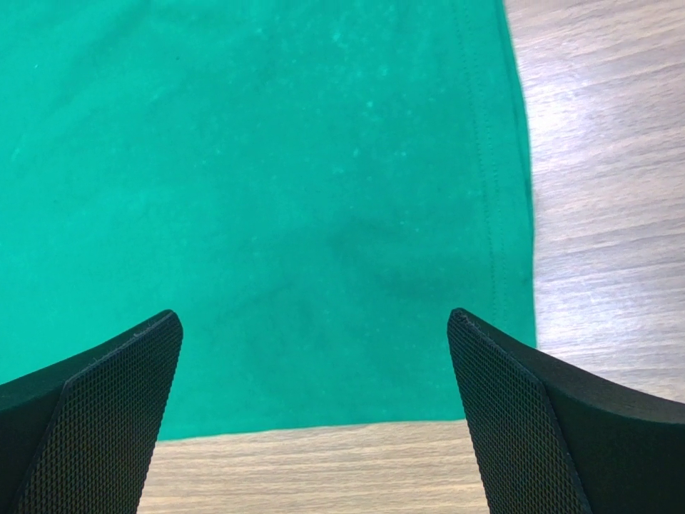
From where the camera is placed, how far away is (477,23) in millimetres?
239

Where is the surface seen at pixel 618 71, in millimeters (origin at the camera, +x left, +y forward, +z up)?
(-135, 230, 91)

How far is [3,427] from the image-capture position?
6.8cm

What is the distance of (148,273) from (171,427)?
0.107 m

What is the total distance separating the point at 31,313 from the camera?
12.73 inches

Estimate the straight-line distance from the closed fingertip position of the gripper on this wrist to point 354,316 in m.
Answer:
0.128

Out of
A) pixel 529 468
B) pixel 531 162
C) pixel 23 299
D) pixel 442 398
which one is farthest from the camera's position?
pixel 23 299

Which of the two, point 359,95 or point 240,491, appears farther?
point 240,491

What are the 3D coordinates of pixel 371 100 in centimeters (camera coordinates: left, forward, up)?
(-1.5, 25.5, 8.5)

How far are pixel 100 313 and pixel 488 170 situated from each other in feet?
0.866

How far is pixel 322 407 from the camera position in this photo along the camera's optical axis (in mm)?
288

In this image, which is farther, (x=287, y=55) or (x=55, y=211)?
(x=55, y=211)

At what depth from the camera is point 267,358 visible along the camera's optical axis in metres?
0.291

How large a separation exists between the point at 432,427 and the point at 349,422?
0.050 meters

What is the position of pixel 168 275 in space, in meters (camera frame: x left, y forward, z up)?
(0.112, 0.296, -0.012)

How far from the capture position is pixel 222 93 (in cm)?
27.0

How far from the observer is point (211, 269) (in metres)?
0.289

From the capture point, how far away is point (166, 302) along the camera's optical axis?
0.981 feet

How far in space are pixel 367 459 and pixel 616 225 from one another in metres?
0.195

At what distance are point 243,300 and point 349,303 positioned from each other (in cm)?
6.7

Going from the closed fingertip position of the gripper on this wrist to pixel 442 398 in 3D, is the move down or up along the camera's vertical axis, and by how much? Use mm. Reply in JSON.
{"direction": "down", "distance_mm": 61}

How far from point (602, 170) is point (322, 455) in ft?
0.754

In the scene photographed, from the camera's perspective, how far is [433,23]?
24.2 centimetres

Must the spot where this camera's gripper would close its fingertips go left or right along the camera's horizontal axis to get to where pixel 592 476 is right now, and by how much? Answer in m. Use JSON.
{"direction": "right", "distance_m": 0.047}

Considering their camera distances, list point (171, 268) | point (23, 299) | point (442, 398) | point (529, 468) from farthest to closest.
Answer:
point (23, 299), point (171, 268), point (442, 398), point (529, 468)

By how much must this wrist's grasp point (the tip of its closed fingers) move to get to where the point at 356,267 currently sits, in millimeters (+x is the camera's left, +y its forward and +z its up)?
(-17, 122, 15)

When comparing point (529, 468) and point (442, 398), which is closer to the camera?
point (529, 468)
